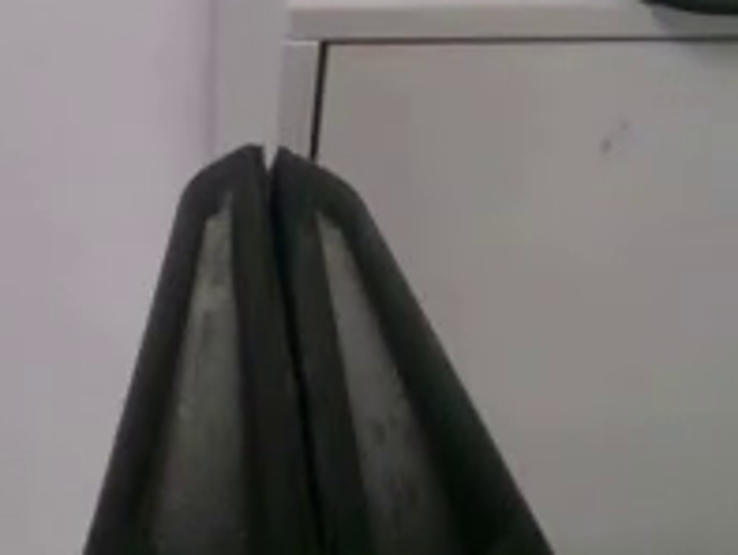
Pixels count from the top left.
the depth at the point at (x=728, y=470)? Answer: 17.8 inches
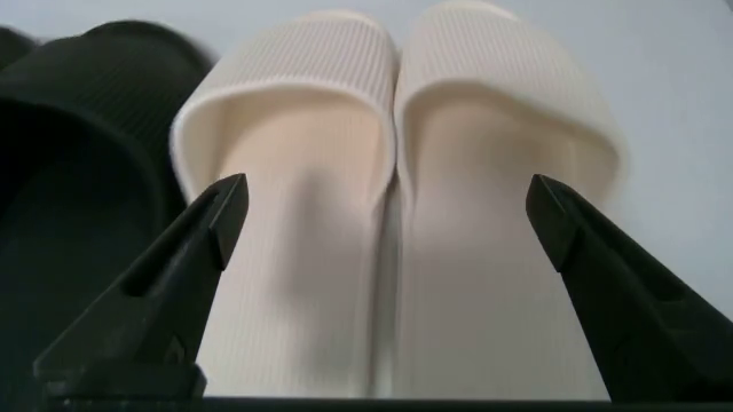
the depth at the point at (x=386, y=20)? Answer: 9.3 inches
